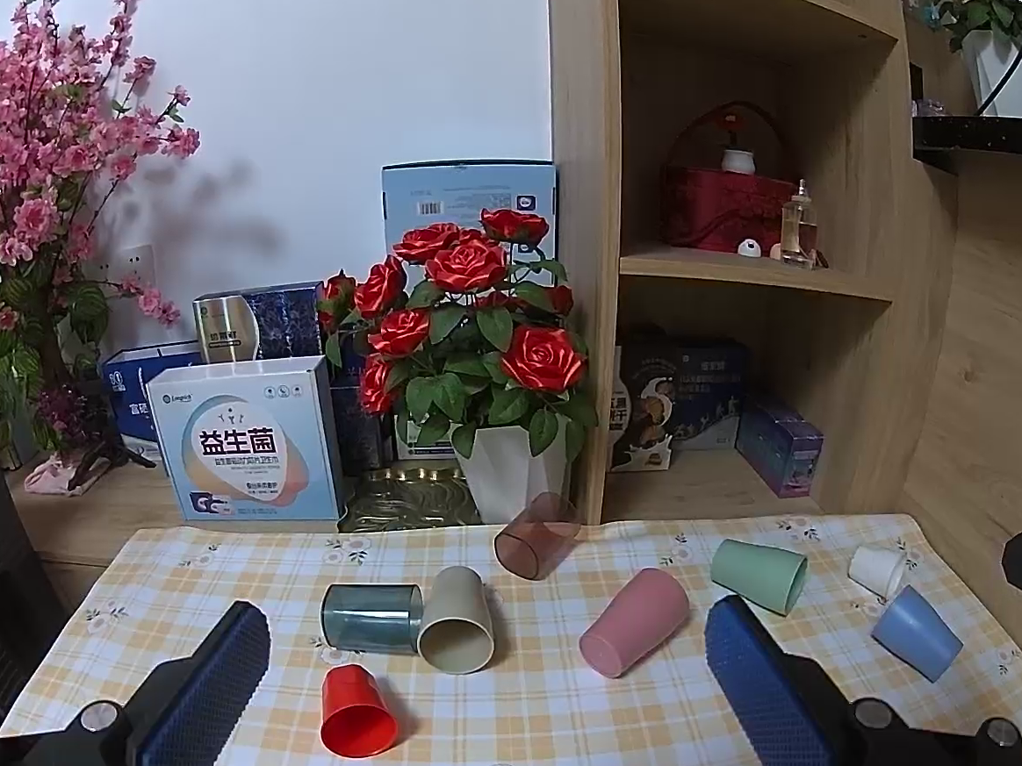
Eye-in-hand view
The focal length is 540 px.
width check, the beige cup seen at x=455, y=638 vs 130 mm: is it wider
No
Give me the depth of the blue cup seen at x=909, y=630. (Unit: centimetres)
43
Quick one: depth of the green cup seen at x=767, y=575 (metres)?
0.53
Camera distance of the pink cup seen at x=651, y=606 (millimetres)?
493
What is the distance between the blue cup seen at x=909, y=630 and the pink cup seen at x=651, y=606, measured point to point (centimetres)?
31
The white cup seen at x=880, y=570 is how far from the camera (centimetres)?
53
